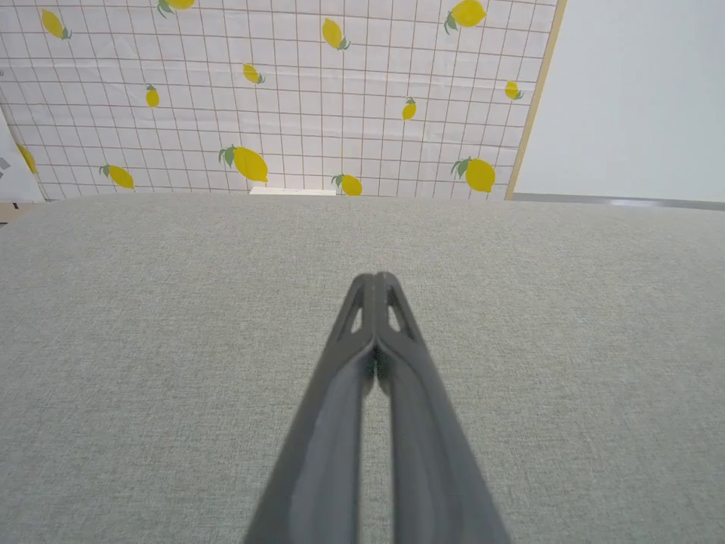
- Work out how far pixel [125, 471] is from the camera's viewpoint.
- 18.9 centimeters.
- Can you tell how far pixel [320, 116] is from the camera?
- 85.9 centimeters.
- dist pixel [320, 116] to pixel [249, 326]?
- 72.1 centimeters.
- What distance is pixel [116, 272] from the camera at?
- 31.0 centimeters.
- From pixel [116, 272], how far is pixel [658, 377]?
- 41.8 centimeters.
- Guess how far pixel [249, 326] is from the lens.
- 26.5 centimeters.
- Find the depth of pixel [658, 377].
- 24.1 centimeters.
